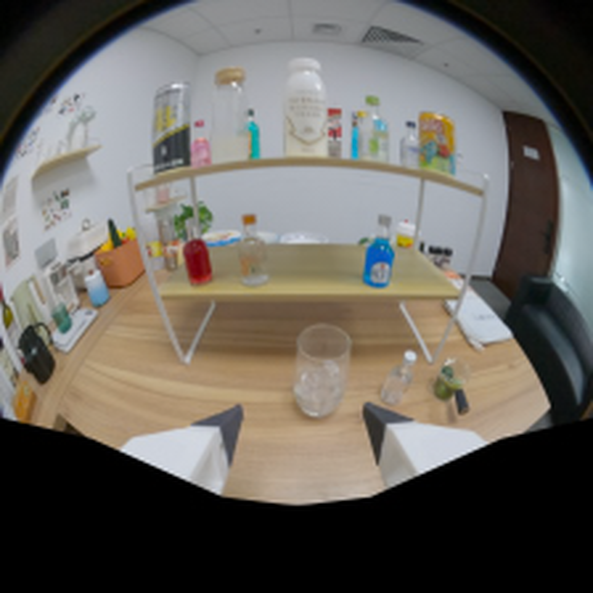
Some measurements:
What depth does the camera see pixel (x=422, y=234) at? 206.2 cm
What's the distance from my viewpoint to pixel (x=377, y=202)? 192.2 cm
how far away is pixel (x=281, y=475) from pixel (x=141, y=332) 45.1 cm
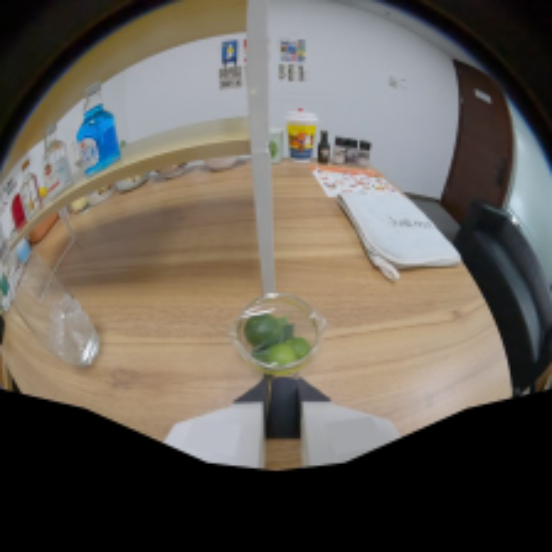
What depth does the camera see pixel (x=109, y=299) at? 22.3 cm
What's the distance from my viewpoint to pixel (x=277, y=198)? 37.8 cm
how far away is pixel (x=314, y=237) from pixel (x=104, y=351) 31.0 cm
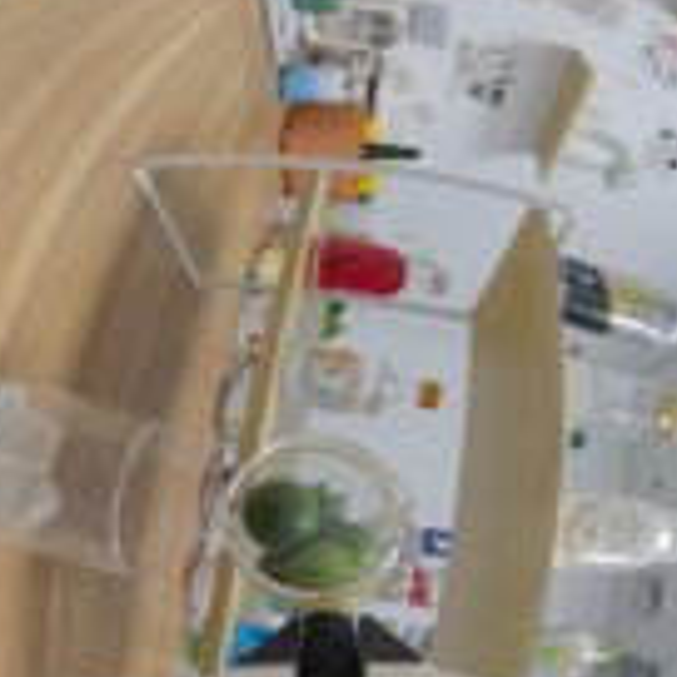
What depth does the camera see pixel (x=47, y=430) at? 12.9 cm
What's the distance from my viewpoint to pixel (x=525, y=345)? 29.1 cm
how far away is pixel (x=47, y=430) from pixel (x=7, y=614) 19.1 cm
